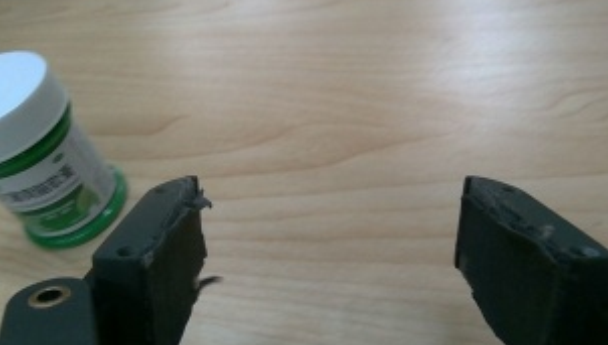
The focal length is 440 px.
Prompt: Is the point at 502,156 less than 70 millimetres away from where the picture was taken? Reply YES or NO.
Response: NO

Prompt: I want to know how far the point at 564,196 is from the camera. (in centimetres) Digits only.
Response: 13.2

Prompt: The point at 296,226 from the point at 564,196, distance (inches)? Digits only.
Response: 3.2

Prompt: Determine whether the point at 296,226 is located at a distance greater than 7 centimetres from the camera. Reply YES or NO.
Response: YES

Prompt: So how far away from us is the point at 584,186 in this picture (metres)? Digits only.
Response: 0.133

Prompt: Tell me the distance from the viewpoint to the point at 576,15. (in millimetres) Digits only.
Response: 190

